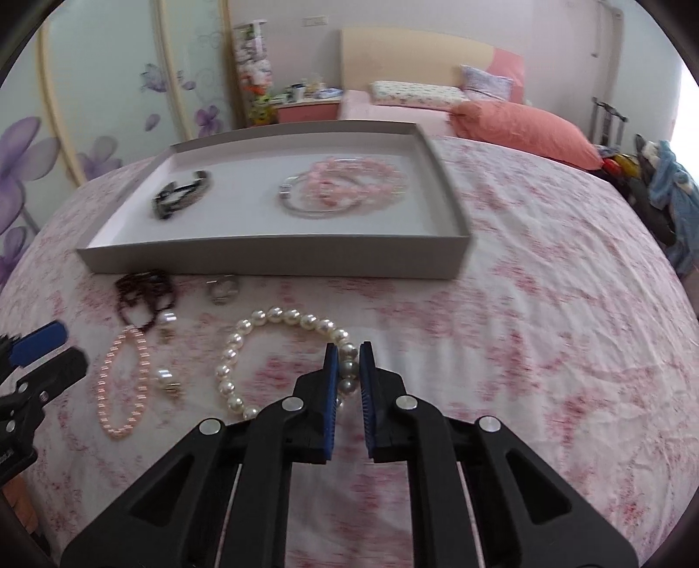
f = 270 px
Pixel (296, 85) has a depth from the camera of 164.2 cm.
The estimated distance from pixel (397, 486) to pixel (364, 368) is 5.7 cm.
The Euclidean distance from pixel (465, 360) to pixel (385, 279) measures 6.7 cm.
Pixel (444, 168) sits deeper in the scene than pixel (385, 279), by 2.6 cm.
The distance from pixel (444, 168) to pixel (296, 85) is 209.9 cm.
